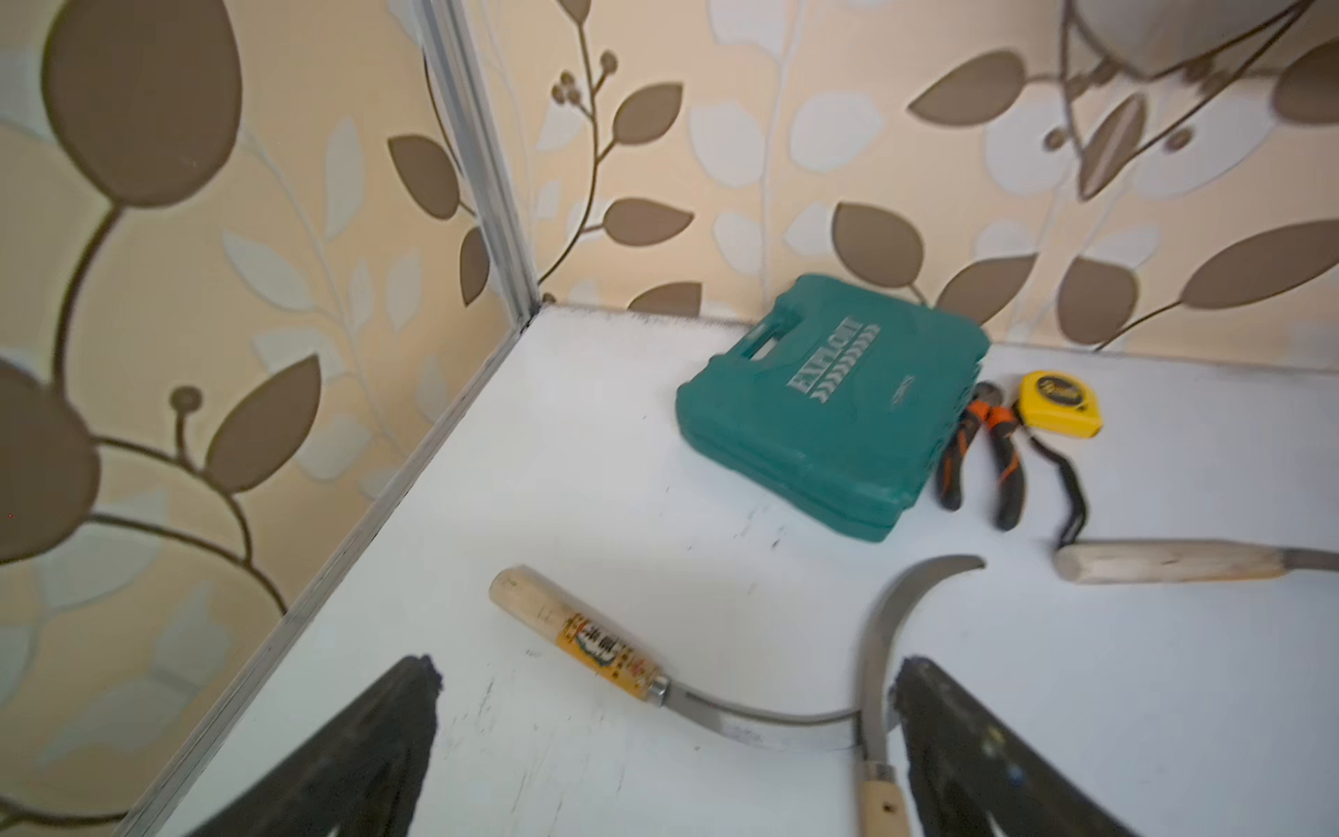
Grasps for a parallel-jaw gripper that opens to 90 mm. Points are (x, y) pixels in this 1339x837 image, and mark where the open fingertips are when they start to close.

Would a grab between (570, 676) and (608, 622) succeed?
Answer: Yes

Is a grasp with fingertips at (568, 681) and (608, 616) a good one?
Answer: Yes

